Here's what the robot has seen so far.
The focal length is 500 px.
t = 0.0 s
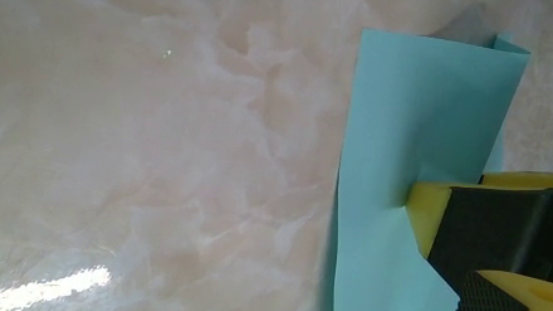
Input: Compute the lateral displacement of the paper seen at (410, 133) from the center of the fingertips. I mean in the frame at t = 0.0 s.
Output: For the paper seen at (410, 133): 4 inches to the right.
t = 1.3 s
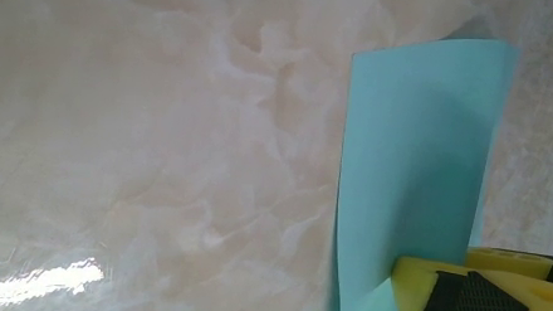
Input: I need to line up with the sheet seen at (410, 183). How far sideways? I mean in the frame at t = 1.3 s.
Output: Maybe 4 inches to the right.
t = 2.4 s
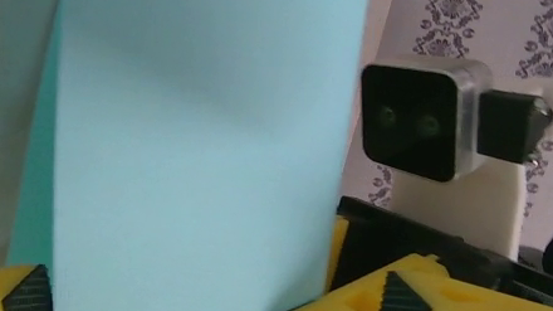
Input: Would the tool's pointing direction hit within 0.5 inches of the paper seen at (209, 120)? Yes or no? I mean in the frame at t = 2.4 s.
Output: No
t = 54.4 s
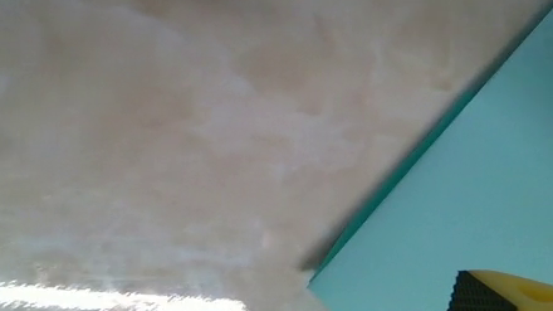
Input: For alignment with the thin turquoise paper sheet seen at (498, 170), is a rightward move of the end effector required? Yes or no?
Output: Yes
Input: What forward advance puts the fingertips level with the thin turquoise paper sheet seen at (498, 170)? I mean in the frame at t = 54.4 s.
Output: Around 4 inches forward.
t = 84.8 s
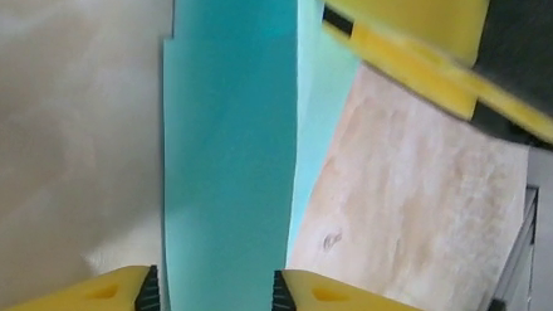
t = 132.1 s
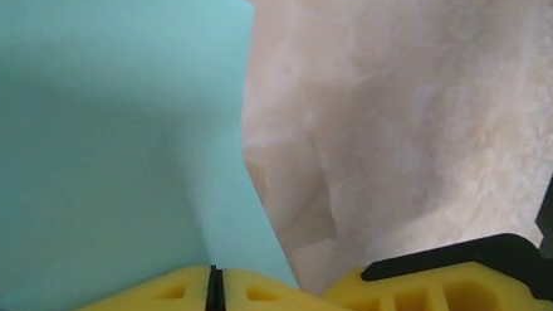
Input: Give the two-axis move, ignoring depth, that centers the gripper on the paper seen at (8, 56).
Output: Correction is 1 inch to the left and 2 inches up.
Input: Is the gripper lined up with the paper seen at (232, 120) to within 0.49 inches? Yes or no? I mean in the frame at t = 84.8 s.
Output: No
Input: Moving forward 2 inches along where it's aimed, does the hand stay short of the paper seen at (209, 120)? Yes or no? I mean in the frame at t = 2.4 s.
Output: No
